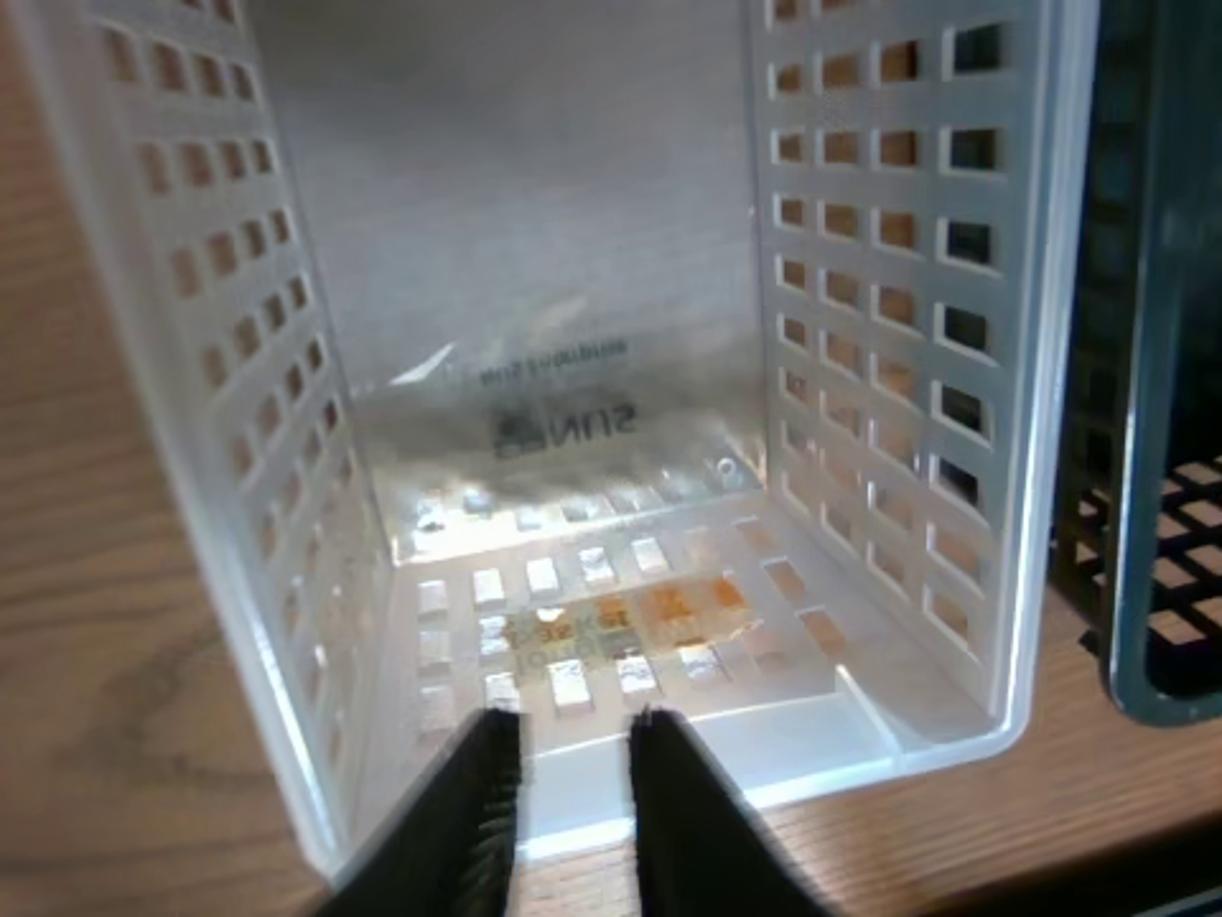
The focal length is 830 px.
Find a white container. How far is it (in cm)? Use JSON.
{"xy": [586, 271], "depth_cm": 19.3}
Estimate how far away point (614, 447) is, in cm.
20.9
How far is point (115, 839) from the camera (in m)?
0.229
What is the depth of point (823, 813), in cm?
26.9
